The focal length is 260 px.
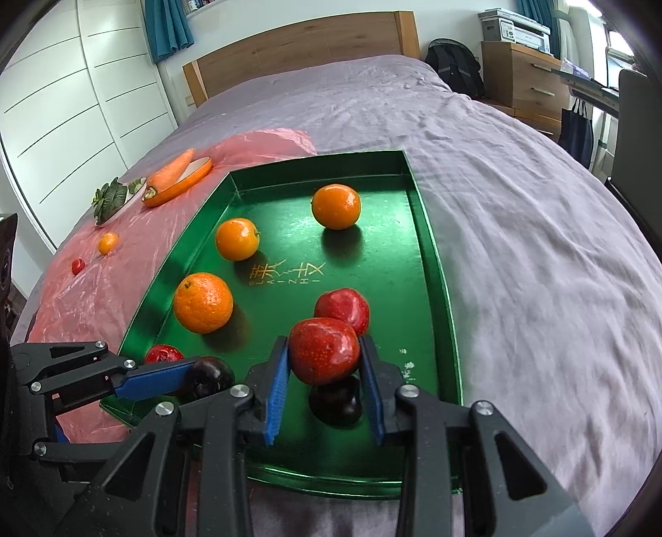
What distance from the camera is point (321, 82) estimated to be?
902 mm

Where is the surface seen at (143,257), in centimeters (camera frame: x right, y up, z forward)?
(-22.3, 2.4, 25.9)

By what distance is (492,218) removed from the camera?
0.18m

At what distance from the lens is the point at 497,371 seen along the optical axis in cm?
11.1

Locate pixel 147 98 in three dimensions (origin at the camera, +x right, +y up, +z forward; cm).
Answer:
(-125.2, 128.4, 114.7)

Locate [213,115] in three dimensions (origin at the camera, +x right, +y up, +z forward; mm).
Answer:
(-572, 848, 1042)

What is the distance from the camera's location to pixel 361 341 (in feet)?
0.37

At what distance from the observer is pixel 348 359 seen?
0.10 metres

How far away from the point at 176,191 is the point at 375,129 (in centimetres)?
37.8

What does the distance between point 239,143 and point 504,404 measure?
1.659 ft

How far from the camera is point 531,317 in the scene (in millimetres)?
121

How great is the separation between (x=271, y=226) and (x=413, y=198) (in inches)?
5.49

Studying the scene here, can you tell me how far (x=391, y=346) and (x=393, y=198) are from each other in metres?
0.16

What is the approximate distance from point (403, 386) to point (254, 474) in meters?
0.08

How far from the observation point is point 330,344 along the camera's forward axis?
0.10m

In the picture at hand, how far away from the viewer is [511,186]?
8.22 inches

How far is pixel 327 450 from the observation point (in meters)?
0.11

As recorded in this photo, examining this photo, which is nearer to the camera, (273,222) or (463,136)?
(273,222)

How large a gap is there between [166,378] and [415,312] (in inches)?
6.07

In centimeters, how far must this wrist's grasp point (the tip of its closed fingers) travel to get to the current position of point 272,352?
3.4

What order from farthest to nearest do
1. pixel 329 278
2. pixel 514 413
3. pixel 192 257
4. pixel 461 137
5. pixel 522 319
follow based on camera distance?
pixel 461 137
pixel 192 257
pixel 329 278
pixel 522 319
pixel 514 413

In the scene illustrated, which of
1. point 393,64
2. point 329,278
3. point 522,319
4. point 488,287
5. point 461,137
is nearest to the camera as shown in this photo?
point 522,319

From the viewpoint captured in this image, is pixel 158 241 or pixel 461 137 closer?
pixel 158 241

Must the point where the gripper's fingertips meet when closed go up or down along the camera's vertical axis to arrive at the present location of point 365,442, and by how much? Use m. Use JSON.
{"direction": "down", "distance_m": 0.048}

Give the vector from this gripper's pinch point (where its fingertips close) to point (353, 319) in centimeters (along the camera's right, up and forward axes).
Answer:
(1.5, 1.4, 0.4)

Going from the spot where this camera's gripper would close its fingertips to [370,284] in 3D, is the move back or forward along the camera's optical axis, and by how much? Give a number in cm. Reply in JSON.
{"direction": "forward", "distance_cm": 4.8}

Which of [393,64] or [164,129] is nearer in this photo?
[393,64]
